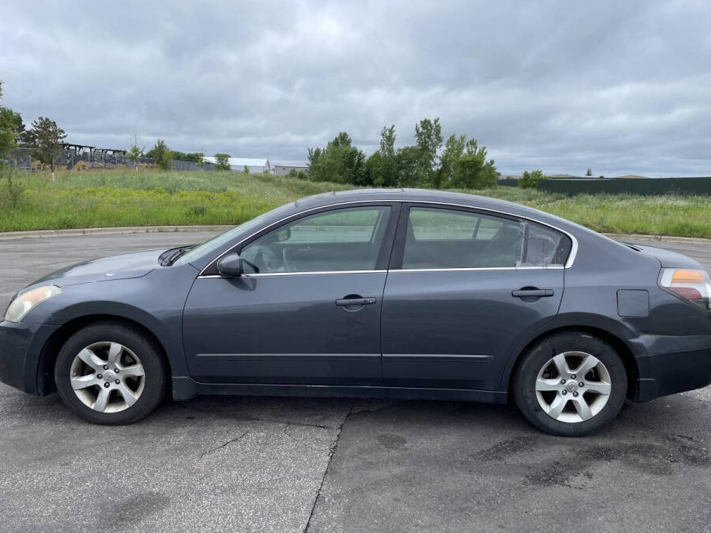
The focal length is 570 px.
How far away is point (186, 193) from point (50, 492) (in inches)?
1116

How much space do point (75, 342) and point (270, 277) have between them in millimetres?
1283

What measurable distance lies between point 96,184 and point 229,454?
117 ft

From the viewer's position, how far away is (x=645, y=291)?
353cm

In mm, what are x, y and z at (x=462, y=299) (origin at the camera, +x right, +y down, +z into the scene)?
(648, 202, 3494)

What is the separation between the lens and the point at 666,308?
352 cm

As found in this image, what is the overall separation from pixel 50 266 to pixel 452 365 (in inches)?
362

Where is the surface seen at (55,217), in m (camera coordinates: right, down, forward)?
(-9.50, -1.55, 18.16)

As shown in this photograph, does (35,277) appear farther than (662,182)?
No

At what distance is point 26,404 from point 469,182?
69.7 m

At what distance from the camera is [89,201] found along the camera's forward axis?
22003 millimetres

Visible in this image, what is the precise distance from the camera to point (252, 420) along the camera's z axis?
382cm

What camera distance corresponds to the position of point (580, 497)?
292cm

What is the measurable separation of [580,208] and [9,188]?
24.1 metres

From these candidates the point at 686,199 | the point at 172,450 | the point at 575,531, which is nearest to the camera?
the point at 575,531

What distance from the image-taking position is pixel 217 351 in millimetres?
3566

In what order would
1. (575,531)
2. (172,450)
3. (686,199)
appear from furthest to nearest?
(686,199) → (172,450) → (575,531)

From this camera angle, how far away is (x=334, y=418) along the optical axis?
12.7ft

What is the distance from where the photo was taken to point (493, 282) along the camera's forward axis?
11.6ft

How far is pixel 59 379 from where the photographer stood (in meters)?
3.64

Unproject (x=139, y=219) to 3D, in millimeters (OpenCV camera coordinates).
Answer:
(-7336, -1614, 19542)

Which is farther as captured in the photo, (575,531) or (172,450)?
(172,450)
